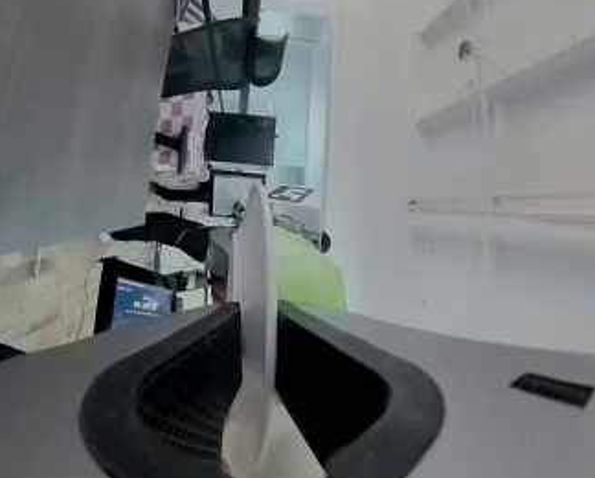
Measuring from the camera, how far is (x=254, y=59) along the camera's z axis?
0.863 meters

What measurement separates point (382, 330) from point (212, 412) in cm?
6.7

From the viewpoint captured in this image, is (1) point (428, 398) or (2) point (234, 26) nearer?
(1) point (428, 398)

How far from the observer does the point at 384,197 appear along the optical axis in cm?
362.1

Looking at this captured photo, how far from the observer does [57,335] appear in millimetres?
1169

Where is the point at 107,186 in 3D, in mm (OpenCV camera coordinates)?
(-334, -79, 415)

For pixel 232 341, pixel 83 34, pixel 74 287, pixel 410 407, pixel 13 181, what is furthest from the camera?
pixel 74 287

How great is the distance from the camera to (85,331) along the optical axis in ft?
4.850

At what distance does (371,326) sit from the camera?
0.317 feet

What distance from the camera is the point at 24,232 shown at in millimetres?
220

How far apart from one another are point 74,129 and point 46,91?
0.265 ft

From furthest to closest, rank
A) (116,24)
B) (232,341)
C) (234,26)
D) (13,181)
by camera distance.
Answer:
(234,26) → (116,24) → (13,181) → (232,341)

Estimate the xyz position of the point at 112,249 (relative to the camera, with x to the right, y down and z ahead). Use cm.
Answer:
(-132.5, 13.0, 178.4)

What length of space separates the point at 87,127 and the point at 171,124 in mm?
913

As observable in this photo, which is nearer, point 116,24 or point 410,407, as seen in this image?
point 410,407

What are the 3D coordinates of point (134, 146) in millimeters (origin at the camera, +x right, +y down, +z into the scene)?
(-355, -191, 516)

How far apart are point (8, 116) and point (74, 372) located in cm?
27.5

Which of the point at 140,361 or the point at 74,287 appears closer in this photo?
the point at 140,361

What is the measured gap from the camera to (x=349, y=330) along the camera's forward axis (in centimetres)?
9.4

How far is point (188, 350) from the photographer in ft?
0.265

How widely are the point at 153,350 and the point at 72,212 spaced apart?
1.213 ft

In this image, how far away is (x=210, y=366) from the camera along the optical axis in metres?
0.094

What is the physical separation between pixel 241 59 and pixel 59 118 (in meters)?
0.803
